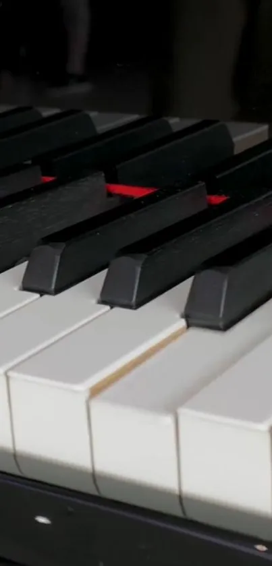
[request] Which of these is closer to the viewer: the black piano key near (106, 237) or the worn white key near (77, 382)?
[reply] The worn white key.
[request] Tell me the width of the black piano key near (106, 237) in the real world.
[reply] 0.5 inches.
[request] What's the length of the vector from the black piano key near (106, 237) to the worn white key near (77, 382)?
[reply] 3.6 inches.
